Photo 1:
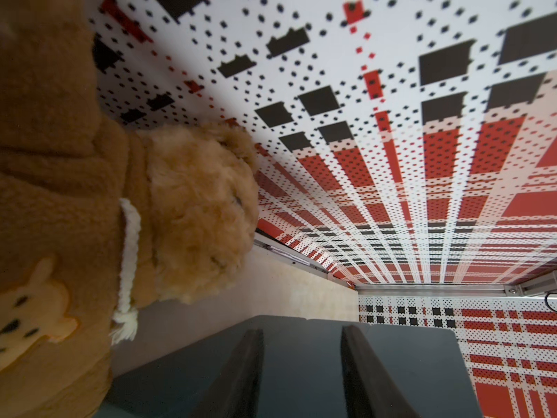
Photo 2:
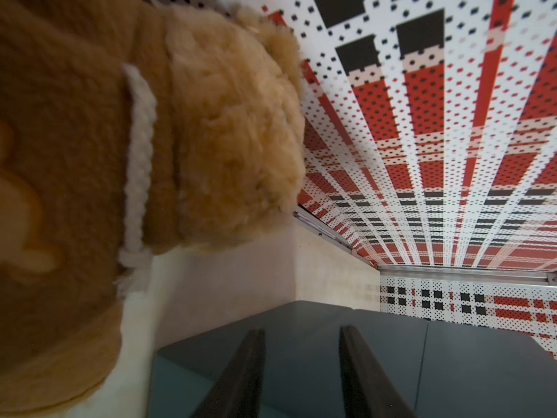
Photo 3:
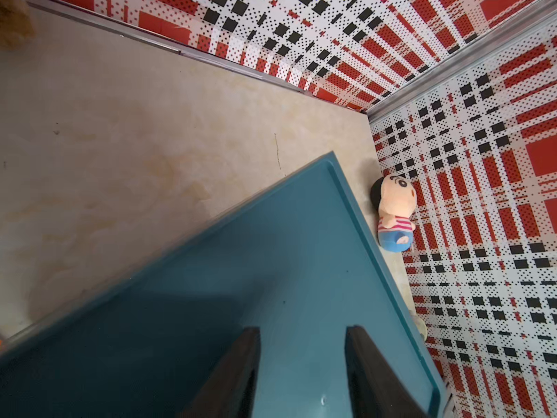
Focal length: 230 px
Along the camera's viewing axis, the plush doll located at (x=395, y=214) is 52 cm out.
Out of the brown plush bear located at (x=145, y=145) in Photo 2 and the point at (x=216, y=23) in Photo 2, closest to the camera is the brown plush bear located at (x=145, y=145) in Photo 2.
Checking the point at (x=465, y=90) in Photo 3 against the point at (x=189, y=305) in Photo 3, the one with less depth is the point at (x=189, y=305) in Photo 3.
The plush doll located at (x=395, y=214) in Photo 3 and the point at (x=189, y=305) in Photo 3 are 52 cm apart.
